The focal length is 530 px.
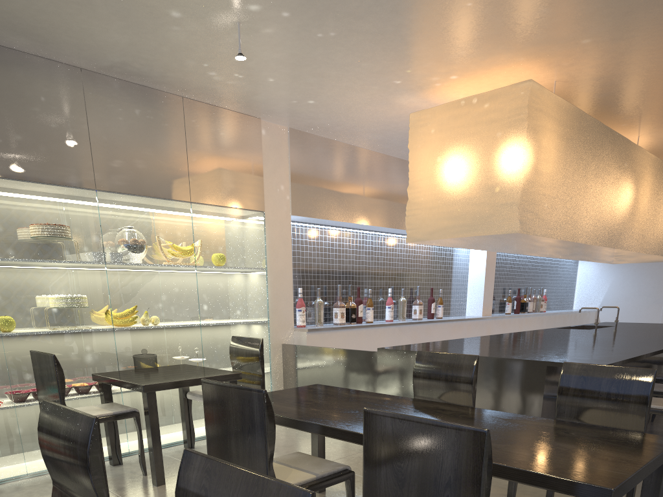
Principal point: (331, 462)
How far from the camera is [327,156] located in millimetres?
2369

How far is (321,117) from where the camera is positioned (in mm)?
2077

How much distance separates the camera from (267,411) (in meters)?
0.91

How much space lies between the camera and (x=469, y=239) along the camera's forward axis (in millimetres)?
2267

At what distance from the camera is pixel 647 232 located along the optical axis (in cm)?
258

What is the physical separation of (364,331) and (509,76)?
1.19 meters

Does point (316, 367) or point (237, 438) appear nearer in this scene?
point (237, 438)

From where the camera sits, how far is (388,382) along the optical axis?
2030 millimetres

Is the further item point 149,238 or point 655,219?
point 655,219

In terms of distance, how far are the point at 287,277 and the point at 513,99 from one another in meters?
1.09

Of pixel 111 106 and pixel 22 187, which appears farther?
pixel 111 106

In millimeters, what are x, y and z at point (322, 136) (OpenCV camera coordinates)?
(-41, -1423, 2321)

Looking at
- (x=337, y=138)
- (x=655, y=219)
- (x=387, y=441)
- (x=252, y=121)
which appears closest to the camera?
(x=387, y=441)

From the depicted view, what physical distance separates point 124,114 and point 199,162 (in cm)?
29

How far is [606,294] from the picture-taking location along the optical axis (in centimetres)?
479

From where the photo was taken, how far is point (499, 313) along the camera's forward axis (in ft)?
13.2

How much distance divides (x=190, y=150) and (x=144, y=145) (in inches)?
7.0

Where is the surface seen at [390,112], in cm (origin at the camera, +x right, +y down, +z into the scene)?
(22, -133, 202)

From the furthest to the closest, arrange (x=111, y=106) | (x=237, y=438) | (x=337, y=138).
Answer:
1. (x=337, y=138)
2. (x=111, y=106)
3. (x=237, y=438)

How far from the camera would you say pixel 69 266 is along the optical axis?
1701 millimetres

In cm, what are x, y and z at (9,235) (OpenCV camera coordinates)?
(-95, -67, 157)

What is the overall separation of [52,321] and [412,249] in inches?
83.9

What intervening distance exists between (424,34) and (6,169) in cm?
122
